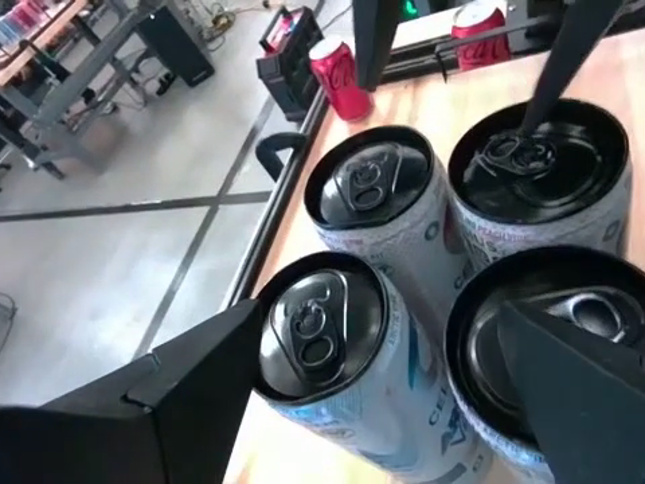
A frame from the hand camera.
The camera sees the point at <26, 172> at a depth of 163 in.
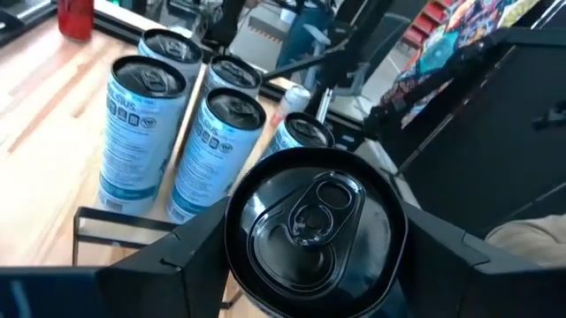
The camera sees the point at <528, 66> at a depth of 74 in.
